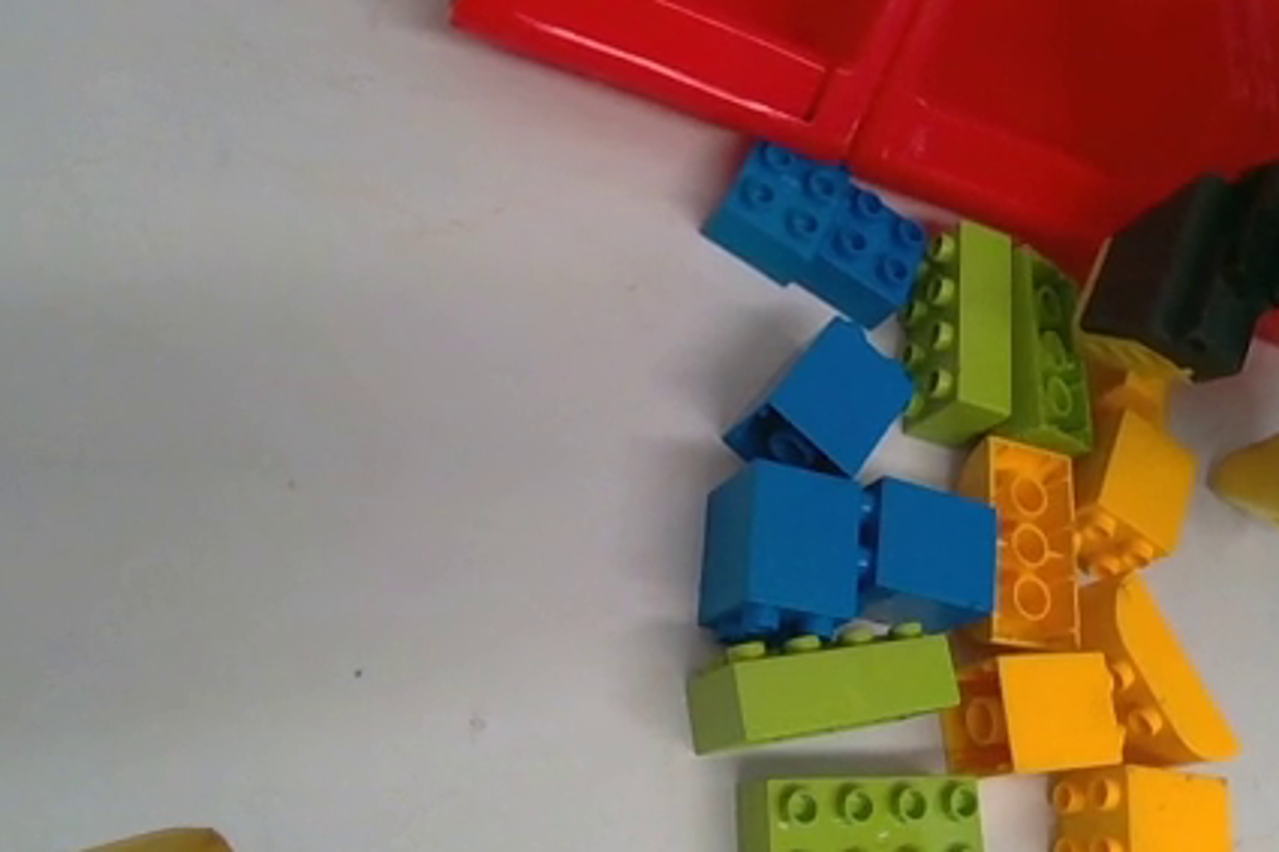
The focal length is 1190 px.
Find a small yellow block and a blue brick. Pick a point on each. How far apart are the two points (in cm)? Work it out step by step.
Small yellow block: at (1133, 826), depth ≈ 32.6 cm
Blue brick: at (832, 404), depth ≈ 32.4 cm
Gap across the image ≈ 14.3 cm
Depth gap = 32.6 - 32.4 = 0.2 cm
Total distance = √(gap across the image² + depth gap²) = √(14.3² + 0.2²) = 14.3 cm
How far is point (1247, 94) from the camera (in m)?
0.382
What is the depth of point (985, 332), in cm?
36.0
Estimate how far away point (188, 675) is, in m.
0.258
